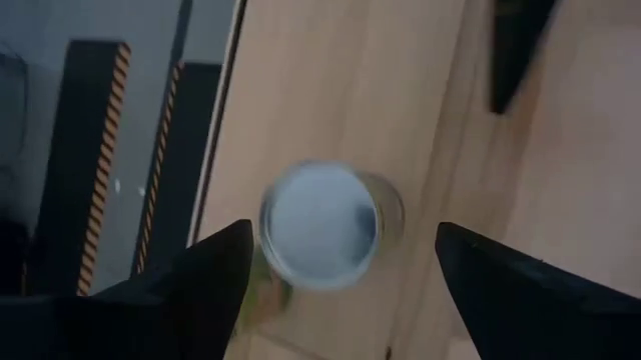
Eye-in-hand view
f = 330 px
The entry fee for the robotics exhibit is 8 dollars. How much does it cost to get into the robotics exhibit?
8 dollars

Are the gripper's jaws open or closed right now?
They are open.

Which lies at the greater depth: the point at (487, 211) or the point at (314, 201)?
the point at (487, 211)

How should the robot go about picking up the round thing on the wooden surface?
Center the fingers on either side of it and close gently so it doesn't tip or get crushed.

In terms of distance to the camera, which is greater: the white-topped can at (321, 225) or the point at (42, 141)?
the point at (42, 141)

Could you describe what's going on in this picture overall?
A blurry view from a gripper looks down on a light wooden surface, with a round, pale-topped container near the middle and dark fingers along the bottom edge. Something green sits partly hidden by the container, and a dark object pokes in from the top right. On the left, beyond the edge of the wood, there is a grey area with dark strips edged in orange and black stripes.

